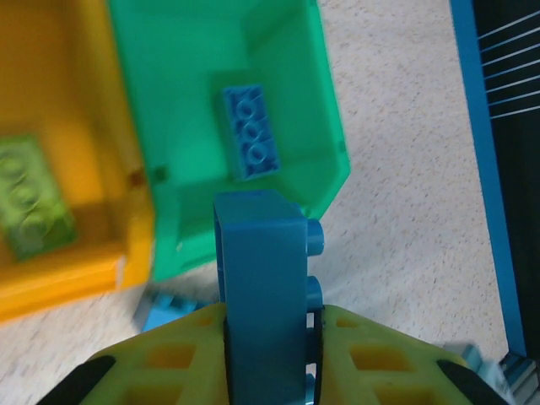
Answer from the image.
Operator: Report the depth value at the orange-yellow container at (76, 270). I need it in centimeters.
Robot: 16.1
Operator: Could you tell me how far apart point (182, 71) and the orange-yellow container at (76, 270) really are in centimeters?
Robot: 14.8
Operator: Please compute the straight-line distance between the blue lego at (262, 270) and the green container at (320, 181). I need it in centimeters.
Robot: 15.1
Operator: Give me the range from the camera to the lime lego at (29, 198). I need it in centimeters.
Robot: 17.6
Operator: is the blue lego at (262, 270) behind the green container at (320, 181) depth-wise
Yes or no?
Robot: No
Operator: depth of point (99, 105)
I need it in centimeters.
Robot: 15.1
